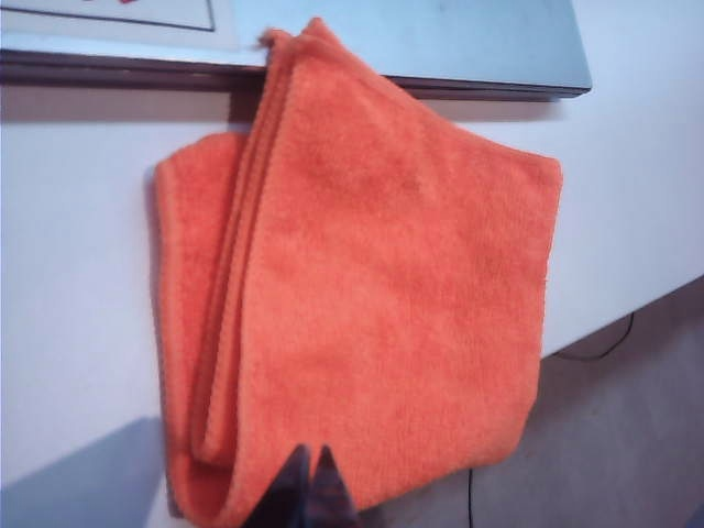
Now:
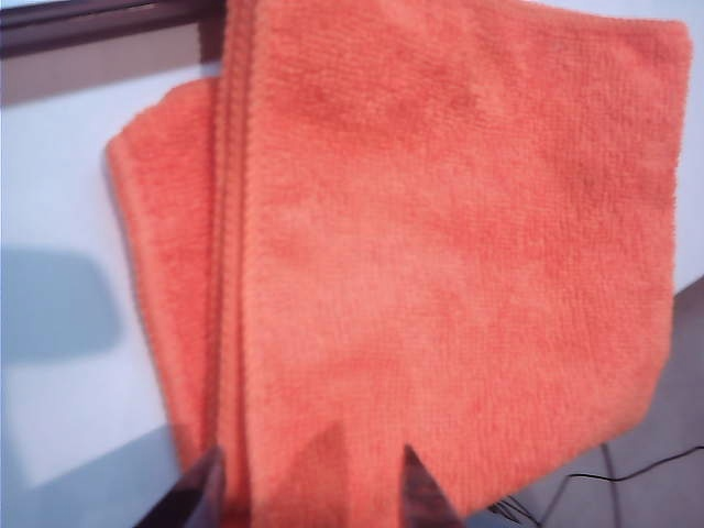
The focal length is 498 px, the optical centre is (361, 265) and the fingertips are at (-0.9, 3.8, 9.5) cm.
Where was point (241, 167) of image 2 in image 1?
[256, 200]
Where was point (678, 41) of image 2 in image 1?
[553, 172]
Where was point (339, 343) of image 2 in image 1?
[308, 343]
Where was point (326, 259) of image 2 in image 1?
[304, 279]
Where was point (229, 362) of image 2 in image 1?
[226, 343]
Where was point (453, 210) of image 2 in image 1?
[396, 262]
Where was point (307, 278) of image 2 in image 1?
[289, 291]
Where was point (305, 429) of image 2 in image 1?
[278, 402]
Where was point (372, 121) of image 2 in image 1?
[349, 186]
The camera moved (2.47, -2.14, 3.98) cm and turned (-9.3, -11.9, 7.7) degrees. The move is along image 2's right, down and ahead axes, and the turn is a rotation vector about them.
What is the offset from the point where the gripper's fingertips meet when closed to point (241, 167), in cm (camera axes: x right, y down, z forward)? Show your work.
Match in image 1: (256, 200)
Lens distortion: small
Corrected for the turn = (256, 200) rotated by (9.3, 11.9, -7.7) degrees = (346, 126)
Parallax in x = 346 - 241 = 105 px
Pixels from centre = 346 - 361 = -15 px
Depth = (focal length × move right - pixels from centre × move ahead) / parallax = (498 × 2.47 - (-15) × 3.98) / 105 = (1230.06 - (-59.7)) / 105 = 1289.76 / 105 = 12.3 cm
Right of the camera = (x - centre x) × depth / focal length = (241 - 361) × 12.3 / 498 = -3.0 cm
Down from the camera = (y - centre y) × depth / focal length = (167 - 265) × 12.3 / 498 = -2.4 cm
Offset = (right, down, depth) - fingertips = (-3.0, -2.4, 12.3) - (-0.9, 3.8, 9.5) = (-2.1, -6.2, 2.8) cm
If I closed now, would that point be between the fingertips? no
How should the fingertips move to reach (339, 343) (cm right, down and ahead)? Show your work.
Match in image 1: (308, 343)
Lens distortion: small
Corrected for the turn = (308, 343) rotated by (9.3, 11.9, -7.7) degrees = (417, 261)
Parallax in y = 261 - 343 = -82 px
Pixels from centre = 261 - 265 = -4 px
Depth = (focal length × move down - pixels from centre × move ahead) / parallax = (498 × (-2.14) - (-4) × 3.98) / (-82) = (-1065.72 - (-15.92)) / (-82) = -1049.8 / (-82) = 12.8 cm
Right of the camera = (x - centre x) × depth / focal length = (339 - 361) × 12.8 / 498 = -0.6 cm
Down from the camera = (y - centre y) × depth / focal length = (343 - 265) × 12.8 / 498 = 2.0 cm
Offset = (right, down, depth) - fingertips = (-0.6, 2.0, 12.8) - (-0.9, 3.8, 9.5) = (0.3, -1.8, 3.3) cm
If I closed now, would that point be between the fingertips? no
